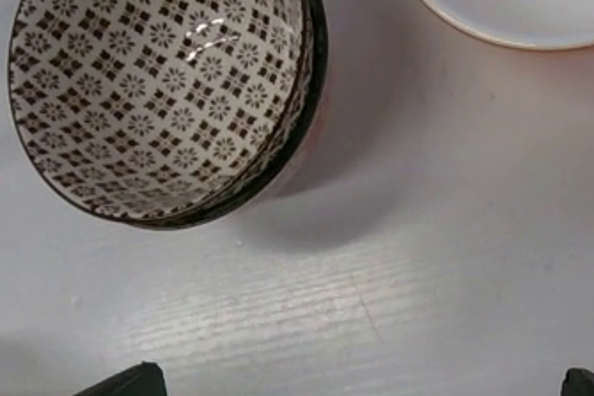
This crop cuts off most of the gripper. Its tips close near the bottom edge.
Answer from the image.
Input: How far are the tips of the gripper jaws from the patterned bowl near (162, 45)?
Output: 19.7 centimeters
